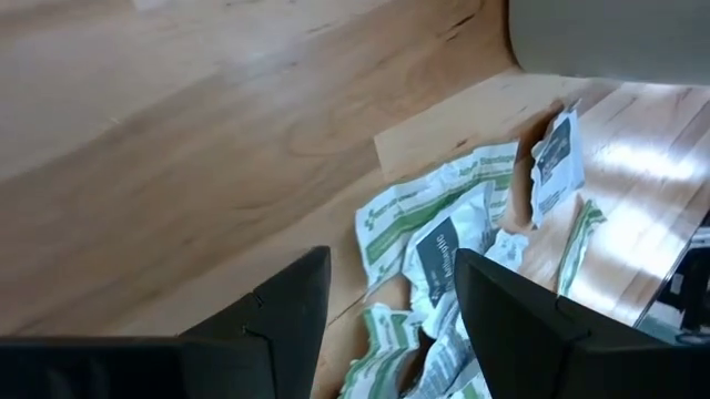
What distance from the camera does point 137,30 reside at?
0.202ft

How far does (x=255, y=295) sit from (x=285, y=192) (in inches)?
0.94

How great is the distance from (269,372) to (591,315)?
0.187 feet

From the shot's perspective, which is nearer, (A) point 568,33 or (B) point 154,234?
(B) point 154,234

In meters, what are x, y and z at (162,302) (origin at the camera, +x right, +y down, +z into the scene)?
(-0.038, 0.020, 0.070)

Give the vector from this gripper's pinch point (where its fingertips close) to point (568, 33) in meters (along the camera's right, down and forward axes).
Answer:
(0.063, -0.077, 0.013)

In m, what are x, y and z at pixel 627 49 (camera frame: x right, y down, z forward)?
(0.087, -0.050, 0.115)

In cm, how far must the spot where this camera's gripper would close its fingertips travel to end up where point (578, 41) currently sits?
10.1

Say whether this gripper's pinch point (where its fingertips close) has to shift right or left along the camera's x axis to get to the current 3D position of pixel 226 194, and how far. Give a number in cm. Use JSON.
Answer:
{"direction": "left", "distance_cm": 3.6}

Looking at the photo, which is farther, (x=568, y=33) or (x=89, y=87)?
(x=568, y=33)

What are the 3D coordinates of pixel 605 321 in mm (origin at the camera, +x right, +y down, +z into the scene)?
(43, 21, 62)

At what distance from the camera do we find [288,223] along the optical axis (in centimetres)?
8.6

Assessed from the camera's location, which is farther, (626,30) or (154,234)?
(626,30)

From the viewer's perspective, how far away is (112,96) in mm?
62

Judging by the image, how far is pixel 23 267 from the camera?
5.5 cm

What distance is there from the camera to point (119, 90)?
63mm

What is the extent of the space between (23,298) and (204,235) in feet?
0.09

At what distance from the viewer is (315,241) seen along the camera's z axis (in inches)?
3.69

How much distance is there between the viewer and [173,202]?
0.07 m

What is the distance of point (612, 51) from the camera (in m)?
0.12

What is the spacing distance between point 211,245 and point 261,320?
0.02 metres

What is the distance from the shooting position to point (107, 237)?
0.202ft

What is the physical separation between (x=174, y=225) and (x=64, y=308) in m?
0.02
